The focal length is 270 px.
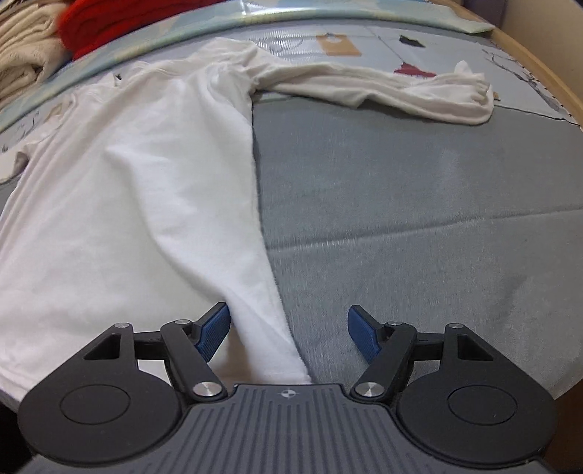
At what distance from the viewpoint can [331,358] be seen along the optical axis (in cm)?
16.1

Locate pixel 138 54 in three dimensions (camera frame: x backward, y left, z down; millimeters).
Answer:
(-463, 352, -427)

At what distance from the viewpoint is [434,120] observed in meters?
0.27

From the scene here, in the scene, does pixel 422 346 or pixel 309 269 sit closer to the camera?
pixel 422 346

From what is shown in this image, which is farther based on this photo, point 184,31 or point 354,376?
point 184,31

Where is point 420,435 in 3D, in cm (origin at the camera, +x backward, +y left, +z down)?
(-3.8, -2.5, 3.8)

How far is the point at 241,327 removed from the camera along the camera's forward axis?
0.15m

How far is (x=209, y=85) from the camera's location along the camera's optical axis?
30.0cm

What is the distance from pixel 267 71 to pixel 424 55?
28.7cm

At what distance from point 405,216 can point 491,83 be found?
36.8 centimetres

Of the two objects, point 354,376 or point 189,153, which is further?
point 189,153

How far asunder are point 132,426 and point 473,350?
9.7cm

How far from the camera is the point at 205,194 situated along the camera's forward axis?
0.737ft

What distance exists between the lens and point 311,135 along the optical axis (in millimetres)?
257

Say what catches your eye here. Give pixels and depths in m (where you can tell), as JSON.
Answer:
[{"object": "printed play mat", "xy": [365, 37], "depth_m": 0.390}, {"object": "red blanket", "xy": [119, 23]}]

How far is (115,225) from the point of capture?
0.726 feet

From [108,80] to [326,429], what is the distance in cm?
61.7

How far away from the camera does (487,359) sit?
63 millimetres
